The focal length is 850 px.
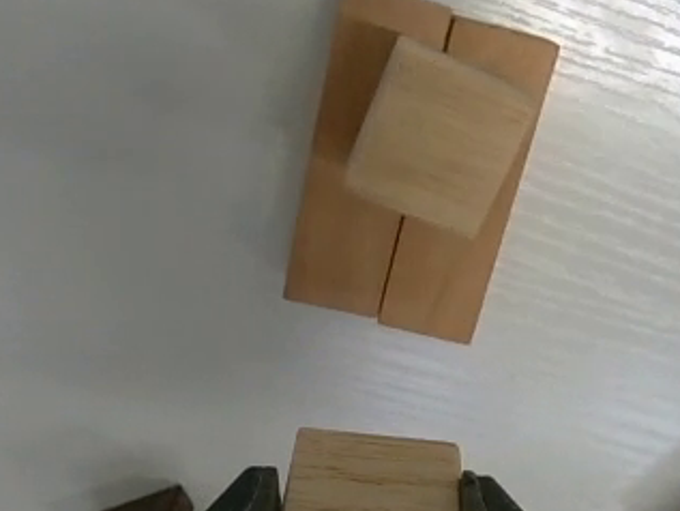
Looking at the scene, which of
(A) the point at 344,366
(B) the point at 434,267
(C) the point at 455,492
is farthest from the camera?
(A) the point at 344,366

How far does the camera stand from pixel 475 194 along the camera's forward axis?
17.0 cm

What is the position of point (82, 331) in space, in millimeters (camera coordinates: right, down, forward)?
(-70, 21, 233)

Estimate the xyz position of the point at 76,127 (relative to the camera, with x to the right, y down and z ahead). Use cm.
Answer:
(-6.5, -3.1, 21.6)

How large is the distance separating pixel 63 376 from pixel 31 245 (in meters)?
0.04

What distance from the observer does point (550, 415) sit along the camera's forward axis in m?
0.23

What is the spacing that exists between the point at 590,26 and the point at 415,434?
116 mm

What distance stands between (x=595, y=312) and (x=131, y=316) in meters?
0.12

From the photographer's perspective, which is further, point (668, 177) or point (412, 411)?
point (412, 411)

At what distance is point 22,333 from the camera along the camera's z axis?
235mm

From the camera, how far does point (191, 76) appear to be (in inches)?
8.25

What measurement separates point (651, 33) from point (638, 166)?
0.03 m

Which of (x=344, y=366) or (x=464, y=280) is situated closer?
(x=464, y=280)

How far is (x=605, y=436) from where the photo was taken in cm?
23.2

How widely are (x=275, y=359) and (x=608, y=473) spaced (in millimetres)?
101

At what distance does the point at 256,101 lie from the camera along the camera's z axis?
21.0 cm

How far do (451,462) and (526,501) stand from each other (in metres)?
0.11

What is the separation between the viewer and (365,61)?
193mm

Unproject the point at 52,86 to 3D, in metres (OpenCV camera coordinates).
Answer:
(-0.069, -0.040, 0.213)

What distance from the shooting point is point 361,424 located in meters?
0.24

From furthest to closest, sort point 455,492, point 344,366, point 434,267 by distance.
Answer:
point 344,366
point 434,267
point 455,492

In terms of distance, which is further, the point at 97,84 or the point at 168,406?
the point at 168,406

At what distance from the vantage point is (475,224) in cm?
17.2
